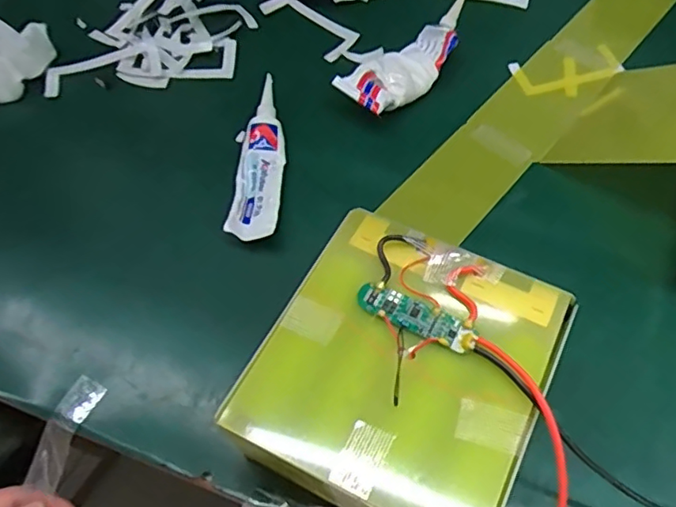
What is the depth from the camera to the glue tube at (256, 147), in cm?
44.2
